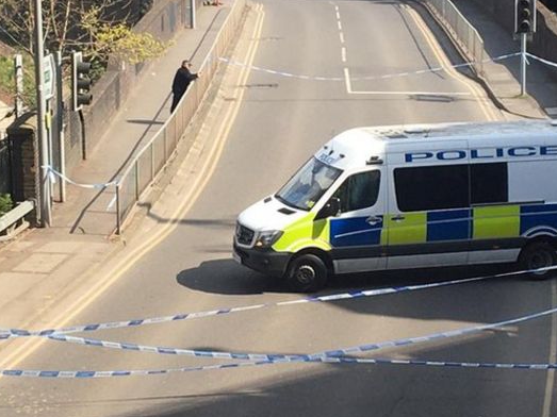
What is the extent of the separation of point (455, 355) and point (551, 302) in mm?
2815

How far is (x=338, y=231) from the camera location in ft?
59.5

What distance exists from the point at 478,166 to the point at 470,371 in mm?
4332

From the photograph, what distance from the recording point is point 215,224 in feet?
73.9

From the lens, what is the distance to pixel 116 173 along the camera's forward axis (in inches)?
991

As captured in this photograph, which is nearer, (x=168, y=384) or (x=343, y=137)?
(x=168, y=384)

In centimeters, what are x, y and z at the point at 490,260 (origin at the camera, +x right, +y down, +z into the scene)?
(310, 76, 1850)

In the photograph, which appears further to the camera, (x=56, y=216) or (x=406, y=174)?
(x=56, y=216)

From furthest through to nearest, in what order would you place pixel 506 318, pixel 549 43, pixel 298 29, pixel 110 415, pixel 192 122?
pixel 298 29 → pixel 549 43 → pixel 192 122 → pixel 506 318 → pixel 110 415

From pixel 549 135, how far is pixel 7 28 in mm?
27833

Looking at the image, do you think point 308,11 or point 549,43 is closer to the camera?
point 549,43

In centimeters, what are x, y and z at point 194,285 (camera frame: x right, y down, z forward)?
(-126, 115, 1878)

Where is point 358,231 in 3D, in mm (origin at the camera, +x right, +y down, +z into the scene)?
(1149, 330, 18159)

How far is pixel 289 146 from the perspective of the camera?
92.9ft

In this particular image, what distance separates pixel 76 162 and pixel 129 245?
4.89m

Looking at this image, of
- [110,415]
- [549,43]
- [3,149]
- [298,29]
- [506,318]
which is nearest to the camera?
[110,415]

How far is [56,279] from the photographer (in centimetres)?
1899

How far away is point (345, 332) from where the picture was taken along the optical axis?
53.8 feet

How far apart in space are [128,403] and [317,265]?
5.00m

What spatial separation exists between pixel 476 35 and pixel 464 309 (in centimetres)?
2204

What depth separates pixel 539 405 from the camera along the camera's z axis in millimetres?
13820

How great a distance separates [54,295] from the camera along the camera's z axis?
18.2 meters

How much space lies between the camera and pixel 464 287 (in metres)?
18.4
